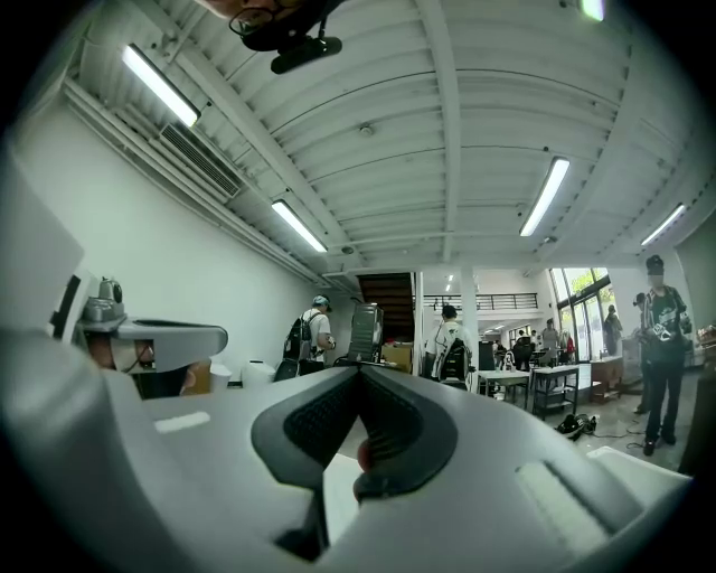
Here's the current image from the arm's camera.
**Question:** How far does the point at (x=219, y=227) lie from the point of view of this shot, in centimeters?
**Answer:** Approximately 213.6 centimeters

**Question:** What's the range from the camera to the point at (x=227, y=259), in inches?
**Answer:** Approximately 91.8 inches

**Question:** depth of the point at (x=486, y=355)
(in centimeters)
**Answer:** Approximately 242.9 centimeters

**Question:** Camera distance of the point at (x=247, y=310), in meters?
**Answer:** Approximately 2.635 meters

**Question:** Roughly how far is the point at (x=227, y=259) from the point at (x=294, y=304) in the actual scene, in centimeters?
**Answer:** Approximately 179.7 centimeters

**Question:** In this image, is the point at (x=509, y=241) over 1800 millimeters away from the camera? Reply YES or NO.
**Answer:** YES

